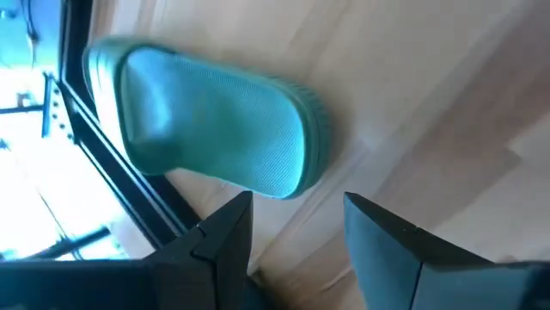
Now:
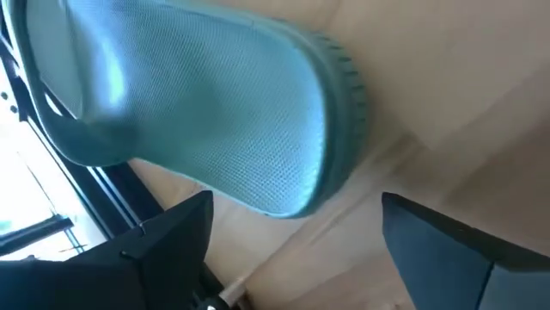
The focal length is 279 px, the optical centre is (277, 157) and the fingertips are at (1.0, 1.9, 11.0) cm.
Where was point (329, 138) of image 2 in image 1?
[307, 146]
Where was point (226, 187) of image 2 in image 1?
[243, 182]
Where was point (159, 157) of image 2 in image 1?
[197, 165]
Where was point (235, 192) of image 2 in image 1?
[252, 186]
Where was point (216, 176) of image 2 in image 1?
[237, 176]
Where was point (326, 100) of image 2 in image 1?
[305, 127]
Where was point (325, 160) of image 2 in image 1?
[305, 164]
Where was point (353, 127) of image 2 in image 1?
[323, 140]
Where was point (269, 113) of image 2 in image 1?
[270, 133]
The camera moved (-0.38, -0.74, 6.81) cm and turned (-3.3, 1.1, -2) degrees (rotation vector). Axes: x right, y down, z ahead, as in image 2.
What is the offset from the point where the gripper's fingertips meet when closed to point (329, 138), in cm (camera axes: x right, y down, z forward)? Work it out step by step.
Same point in image 1: (307, 146)
Lens distortion: small
With the camera's turn undone = (307, 146) rotated by (3.3, -1.1, 2) degrees = (302, 131)
Parallax in x = 302 - 329 = -27 px
Pixels from centre = 302 - 277 = 25 px
Depth = (focal length * move right - pixels from centre * move ahead) / parallax = (279 * (-0.38) - 25 * 6.81) / (-27) = (-106.02 - 170.25) / (-27) = -276.27 / (-27) = 10.2 cm
Right of the camera = (x - centre x) * depth / focal length = (329 - 277) * 10.2 / 279 = 1.9 cm
Down from the camera = (y - centre y) * depth / focal length = (138 - 157) * 10.2 / 279 = -0.7 cm
From the fingertips = (right, down, depth) - fingertips = (1.9, -0.7, 10.2) - (1.0, 1.9, 11.0) = (0.9, -2.6, -0.8) cm
Would closing now pinch that exact spot? no
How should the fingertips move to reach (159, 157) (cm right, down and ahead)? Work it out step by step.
Same point in image 1: (197, 165)
Lens distortion: small
With the camera's turn undone = (197, 165) rotated by (3.3, -1.1, 2) degrees = (191, 146)
Parallax in x = 191 - 159 = 32 px
Pixels from centre = 191 - 277 = -86 px
Depth = (focal length * move right - pixels from centre * move ahead) / parallax = (279 * (-0.38) - (-86) * 6.81) / 32 = (-106.02 - (-585.66)) / 32 = 479.64 / 32 = 15.0 cm
Right of the camera = (x - centre x) * depth / focal length = (159 - 277) * 15.0 / 279 = -6.3 cm
Down from the camera = (y - centre y) * depth / focal length = (157 - 157) * 15.0 / 279 = 0.0 cm
From the fingertips = (right, down, depth) - fingertips = (-6.3, 0.0, 15.0) - (1.0, 1.9, 11.0) = (-7.3, -1.9, 4.0) cm
Would closing now pinch that exact spot? no
